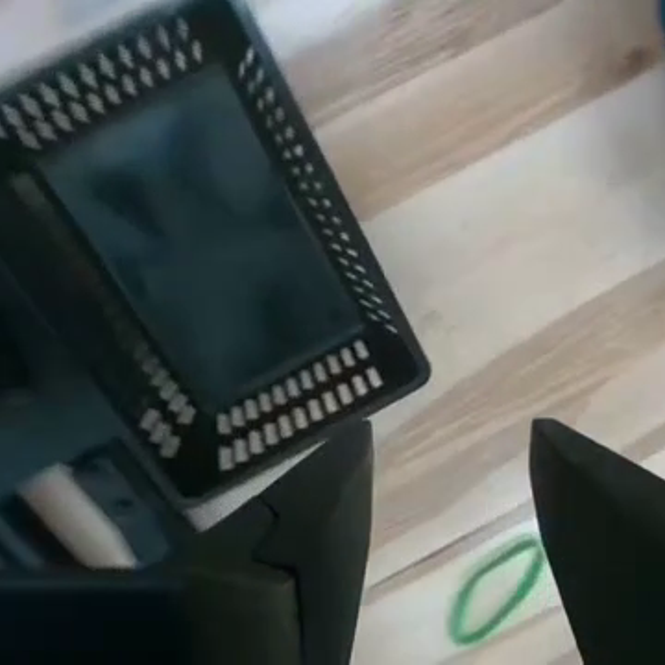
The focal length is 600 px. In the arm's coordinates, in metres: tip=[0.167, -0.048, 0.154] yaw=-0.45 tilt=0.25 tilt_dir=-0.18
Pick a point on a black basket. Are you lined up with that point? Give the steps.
Black basket: pixel (205, 278)
Spot straight below the gripper: (338, 279)
Gap right in the picture: about -0.056 m
Gap up in the picture: about 0.002 m
Picture right, in the arm's axes = (cos(yaw), sin(yaw)) = (cos(-0.45), sin(-0.45)) = (0.900, -0.435)
Picture up, in the arm's axes = (-sin(yaw), cos(yaw)) = (0.435, 0.900)
Move = gap right * picture right + gap up * picture up = -0.056 * (0.900, -0.435) + 0.002 * (0.435, 0.900) = (-0.050, 0.026) m
New position = tip + move = (0.167, -0.048) + (-0.050, 0.026) = (0.117, -0.022) m
Length of the move = sqrt((-0.050)^2 + 0.026^2) = 0.056 m
Lined up (within 0.02 m)? 0.056 >= 0.02, so no
